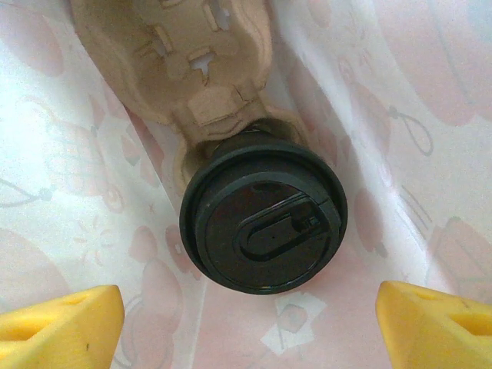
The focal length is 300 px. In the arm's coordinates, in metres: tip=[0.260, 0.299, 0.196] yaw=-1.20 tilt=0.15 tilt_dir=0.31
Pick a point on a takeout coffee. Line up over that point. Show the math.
Takeout coffee: pixel (264, 225)
Going straight down, the gripper lands at: (248, 227)
Gap right in the picture ≈ 0.008 m
Gap up in the picture ≈ 0.000 m
Picture right, in the arm's axes = (cos(yaw), sin(yaw)) = (cos(-1.20), sin(-1.20)) = (0.362, -0.932)
Picture up, in the arm's axes = (-sin(yaw), cos(yaw)) = (0.932, 0.362)
Move = gap right * picture right + gap up * picture up = 0.008 * (0.362, -0.932) + 0.000 * (0.932, 0.362) = (0.003, -0.007) m
Target = tip + move = (0.260, 0.299) + (0.003, -0.007) = (0.263, 0.292) m
Distance to move = sqrt(0.003^2 + (-0.007)^2) = 0.008 m
Lined up already (within 0.02 m)? 0.008 < 0.02, so yes
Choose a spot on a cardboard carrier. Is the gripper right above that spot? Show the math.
Cardboard carrier: pixel (169, 54)
Going straight down, the gripper lands at: (248, 227)
Gap right in the picture ≈ -0.054 m
Gap up in the picture ≈ 0.091 m
Picture right, in the arm's axes = (cos(yaw), sin(yaw)) = (cos(-1.20), sin(-1.20)) = (0.362, -0.932)
Picture up, in the arm's axes = (-sin(yaw), cos(yaw)) = (0.932, 0.362)
Move = gap right * picture right + gap up * picture up = -0.054 * (0.362, -0.932) + 0.091 * (0.932, 0.362) = (0.065, 0.083) m
Target = tip + move = (0.260, 0.299) + (0.065, 0.083) = (0.325, 0.382) m
Distance to move = sqrt(0.065^2 + 0.083^2) = 0.105 m
Lined up (within 0.02 m)? 0.105 >= 0.02, so no
